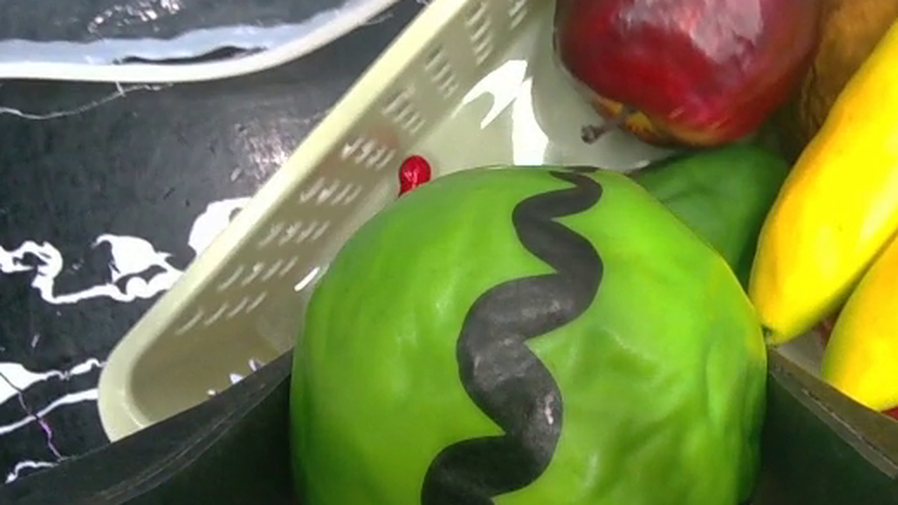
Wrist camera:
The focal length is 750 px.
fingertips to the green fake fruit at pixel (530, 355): 5 cm
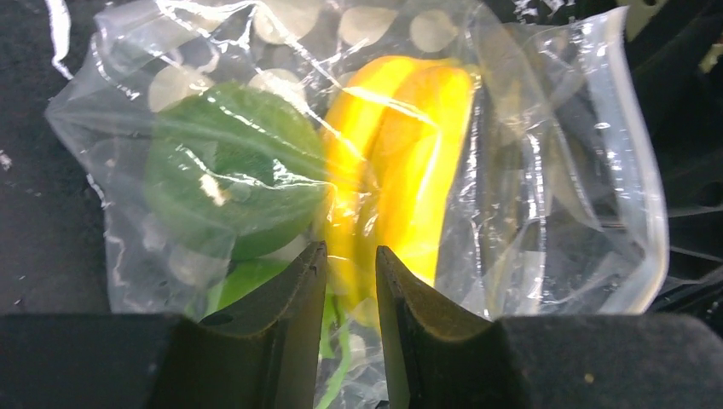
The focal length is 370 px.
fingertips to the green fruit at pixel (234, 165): 6 cm
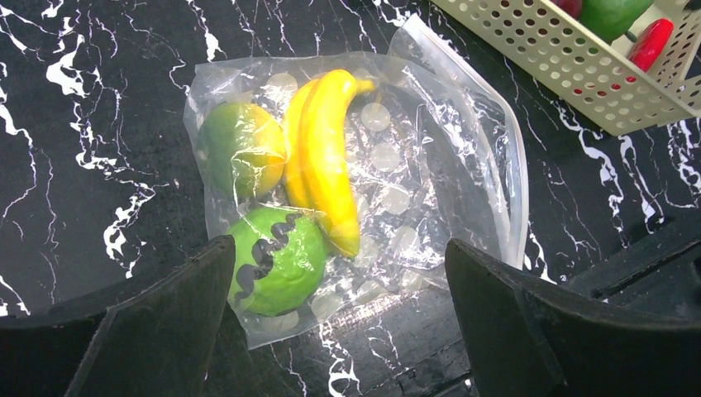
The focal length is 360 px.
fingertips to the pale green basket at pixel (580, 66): 33 cm
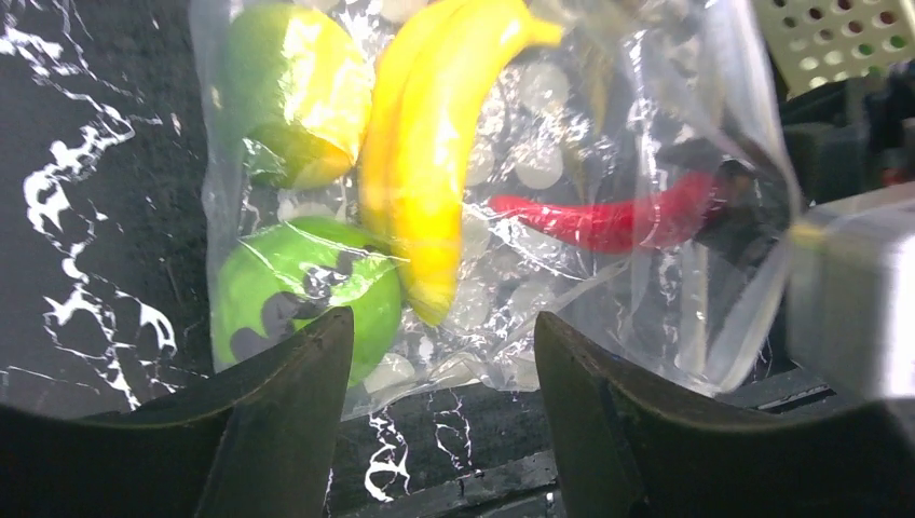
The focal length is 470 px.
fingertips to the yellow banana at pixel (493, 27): 13 cm
